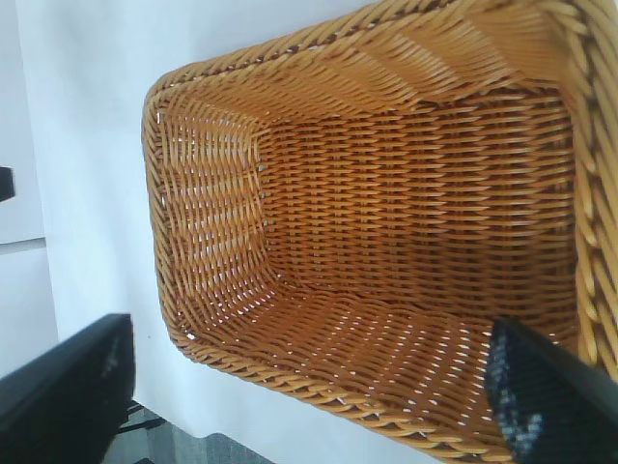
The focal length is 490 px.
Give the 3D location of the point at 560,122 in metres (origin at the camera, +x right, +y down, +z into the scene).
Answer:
(0.117, -0.048, 0.237)

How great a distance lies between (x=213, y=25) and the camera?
39.8 centimetres

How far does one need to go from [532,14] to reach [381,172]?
0.141 metres

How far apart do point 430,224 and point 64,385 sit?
0.756ft

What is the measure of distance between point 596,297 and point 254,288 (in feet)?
0.845

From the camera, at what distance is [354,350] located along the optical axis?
0.932 feet

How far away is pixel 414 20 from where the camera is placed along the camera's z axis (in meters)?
0.194

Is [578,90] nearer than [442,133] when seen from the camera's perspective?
Yes

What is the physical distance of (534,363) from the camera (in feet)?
0.326

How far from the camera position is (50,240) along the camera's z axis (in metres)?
0.704

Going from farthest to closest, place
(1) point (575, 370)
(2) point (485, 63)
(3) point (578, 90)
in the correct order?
(2) point (485, 63)
(3) point (578, 90)
(1) point (575, 370)

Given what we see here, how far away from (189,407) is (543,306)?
389mm

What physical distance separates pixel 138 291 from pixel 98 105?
0.213 m

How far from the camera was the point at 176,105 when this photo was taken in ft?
1.051

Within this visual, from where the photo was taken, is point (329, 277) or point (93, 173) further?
point (93, 173)

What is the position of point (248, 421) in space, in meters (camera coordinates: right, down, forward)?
(-0.060, 0.181, 0.446)

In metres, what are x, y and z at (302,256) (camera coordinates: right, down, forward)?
(-0.009, 0.026, 0.360)

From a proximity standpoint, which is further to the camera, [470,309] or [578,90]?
[470,309]

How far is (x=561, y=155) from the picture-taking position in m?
0.239

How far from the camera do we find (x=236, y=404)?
1.498ft

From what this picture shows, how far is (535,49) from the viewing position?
0.666 feet

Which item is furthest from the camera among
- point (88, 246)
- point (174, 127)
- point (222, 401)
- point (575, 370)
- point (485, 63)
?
point (88, 246)

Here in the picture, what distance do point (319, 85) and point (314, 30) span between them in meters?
0.044
